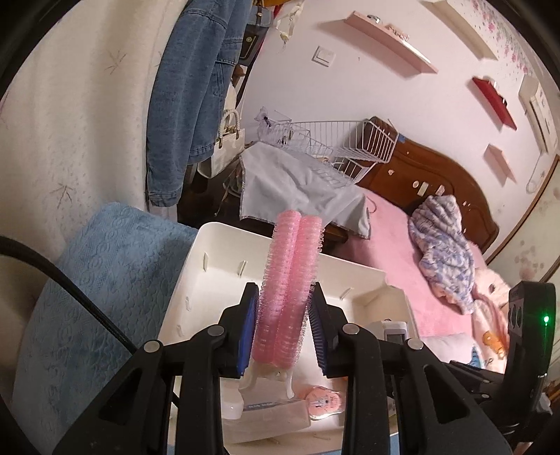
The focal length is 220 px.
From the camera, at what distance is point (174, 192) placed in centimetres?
51.3

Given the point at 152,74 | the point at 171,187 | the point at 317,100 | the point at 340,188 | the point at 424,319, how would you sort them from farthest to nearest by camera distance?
1. the point at 317,100
2. the point at 340,188
3. the point at 424,319
4. the point at 171,187
5. the point at 152,74

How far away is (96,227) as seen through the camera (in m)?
0.256

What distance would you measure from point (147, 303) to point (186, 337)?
6.8 centimetres

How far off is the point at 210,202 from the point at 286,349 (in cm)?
102.2

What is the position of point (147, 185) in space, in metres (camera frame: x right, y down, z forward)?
(-0.341, -0.121, 0.464)

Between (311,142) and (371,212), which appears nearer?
(371,212)

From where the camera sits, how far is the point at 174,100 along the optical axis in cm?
36.3

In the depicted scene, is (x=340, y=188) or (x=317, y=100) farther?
(x=317, y=100)

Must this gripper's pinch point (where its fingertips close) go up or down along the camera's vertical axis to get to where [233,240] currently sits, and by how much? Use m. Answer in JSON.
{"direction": "up", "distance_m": 0.025}

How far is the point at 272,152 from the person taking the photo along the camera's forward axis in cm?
79.0

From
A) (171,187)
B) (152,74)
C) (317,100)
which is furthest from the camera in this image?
(317,100)

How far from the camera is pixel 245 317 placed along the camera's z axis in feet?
0.258

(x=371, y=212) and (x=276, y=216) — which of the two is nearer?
(x=276, y=216)

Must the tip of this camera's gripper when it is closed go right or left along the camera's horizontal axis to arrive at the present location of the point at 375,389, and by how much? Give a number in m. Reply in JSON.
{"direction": "right", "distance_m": 0.025}

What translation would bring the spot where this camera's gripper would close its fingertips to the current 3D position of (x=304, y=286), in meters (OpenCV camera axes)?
(0.011, -0.010, -0.032)

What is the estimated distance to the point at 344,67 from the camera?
0.771 meters

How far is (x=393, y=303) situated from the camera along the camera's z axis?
0.302 m

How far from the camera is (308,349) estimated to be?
10.48 inches

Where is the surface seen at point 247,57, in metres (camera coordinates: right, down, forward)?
(-0.109, -0.567, 0.515)

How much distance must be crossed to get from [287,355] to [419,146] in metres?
1.258

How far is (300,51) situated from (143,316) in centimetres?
111.2

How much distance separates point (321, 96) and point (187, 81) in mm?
732

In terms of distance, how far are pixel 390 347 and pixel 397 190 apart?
3.982 feet

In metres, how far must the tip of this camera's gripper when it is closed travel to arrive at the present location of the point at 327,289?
0.224

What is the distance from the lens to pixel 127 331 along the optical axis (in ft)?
0.621

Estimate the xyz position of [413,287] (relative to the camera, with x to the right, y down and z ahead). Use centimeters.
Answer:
(49.3, 20.4, 67.1)
